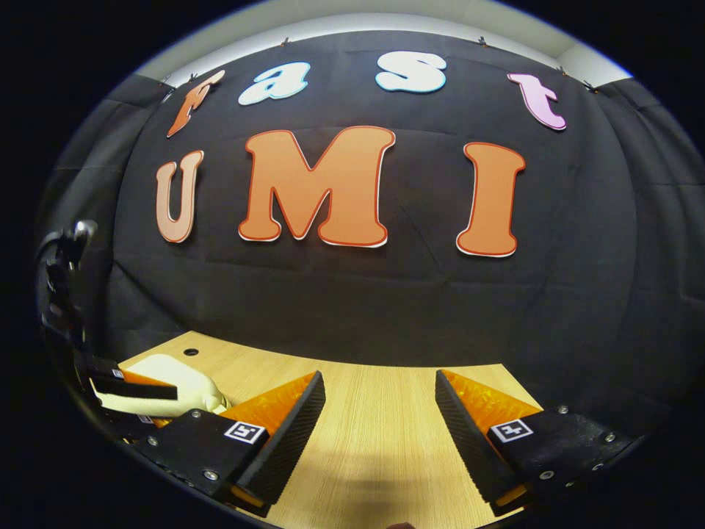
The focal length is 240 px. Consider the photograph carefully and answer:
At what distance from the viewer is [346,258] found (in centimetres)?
51.9

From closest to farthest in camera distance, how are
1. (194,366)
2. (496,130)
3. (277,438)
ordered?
(277,438), (496,130), (194,366)

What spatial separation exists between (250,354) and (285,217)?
47.7cm

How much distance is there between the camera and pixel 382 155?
1.502 ft

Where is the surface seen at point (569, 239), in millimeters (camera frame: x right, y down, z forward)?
(568, -84, 419)

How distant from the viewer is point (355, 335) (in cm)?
57.7

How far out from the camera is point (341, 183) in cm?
48.0

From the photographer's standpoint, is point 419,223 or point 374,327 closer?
point 419,223

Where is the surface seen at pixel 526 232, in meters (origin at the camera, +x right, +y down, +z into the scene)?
(0.410, -0.091, 0.442)

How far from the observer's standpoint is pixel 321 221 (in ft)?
1.656

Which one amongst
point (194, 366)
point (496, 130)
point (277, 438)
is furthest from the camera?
point (194, 366)

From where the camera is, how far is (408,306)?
0.530 metres

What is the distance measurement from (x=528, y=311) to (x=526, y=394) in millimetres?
257

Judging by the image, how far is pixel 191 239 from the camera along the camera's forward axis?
56.6cm

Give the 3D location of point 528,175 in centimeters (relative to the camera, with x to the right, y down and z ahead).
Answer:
(41.8, -25.5, 41.3)

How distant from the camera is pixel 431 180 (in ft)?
1.498

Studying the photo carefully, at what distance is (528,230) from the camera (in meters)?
0.440

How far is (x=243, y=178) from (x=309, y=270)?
32.1 centimetres

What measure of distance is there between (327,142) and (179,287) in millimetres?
662

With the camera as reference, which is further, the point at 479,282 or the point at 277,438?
the point at 479,282

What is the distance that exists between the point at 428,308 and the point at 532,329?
33.0 centimetres

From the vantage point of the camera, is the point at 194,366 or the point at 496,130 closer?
the point at 496,130

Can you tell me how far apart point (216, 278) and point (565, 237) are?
0.959 metres
